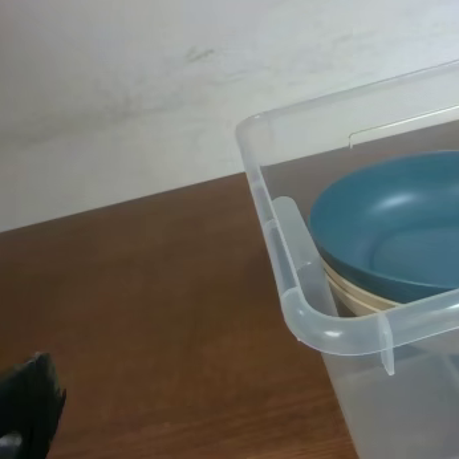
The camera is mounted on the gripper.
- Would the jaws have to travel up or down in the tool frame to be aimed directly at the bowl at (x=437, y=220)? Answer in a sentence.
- It's down in the gripper's frame.
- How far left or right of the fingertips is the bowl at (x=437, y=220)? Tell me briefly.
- 14.3 cm to the right, more or less.
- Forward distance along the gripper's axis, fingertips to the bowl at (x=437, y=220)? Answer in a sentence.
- I'd say 26.0 cm.
